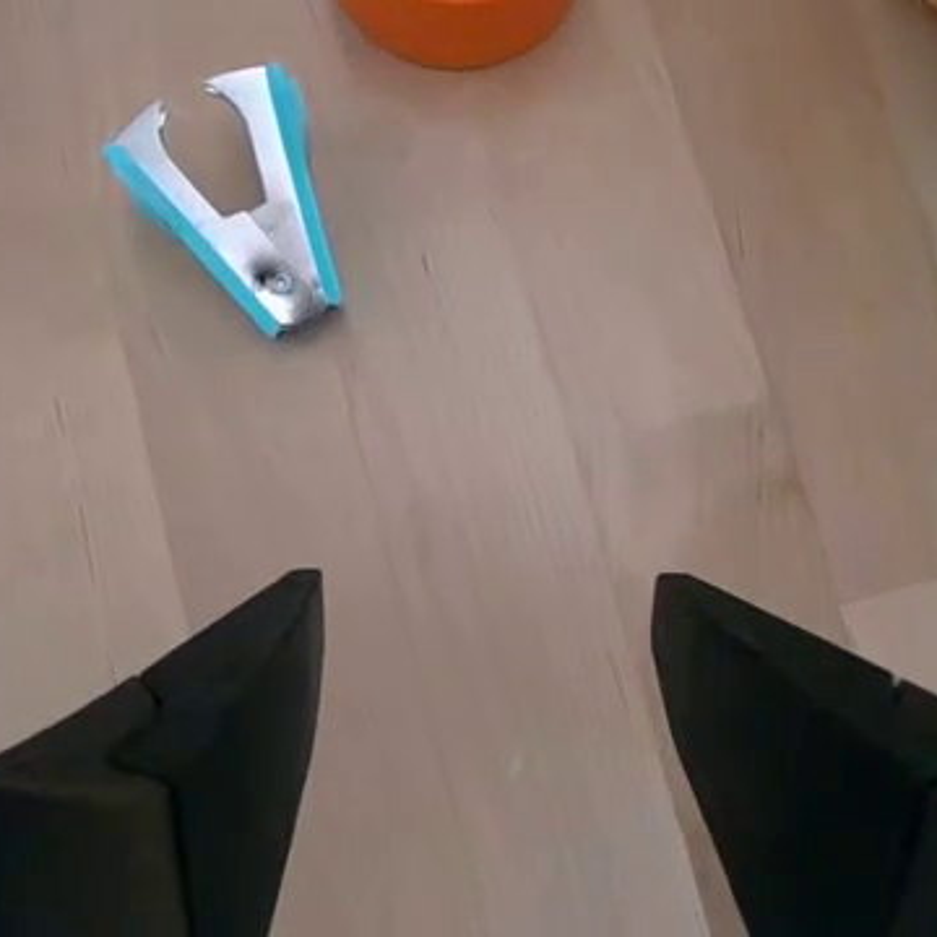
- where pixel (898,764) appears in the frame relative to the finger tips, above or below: Below.
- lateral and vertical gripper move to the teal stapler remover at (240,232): Left: 4.9 cm, then up: 3.9 cm.
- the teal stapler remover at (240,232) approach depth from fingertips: 9.2 cm.
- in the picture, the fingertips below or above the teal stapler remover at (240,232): Below.
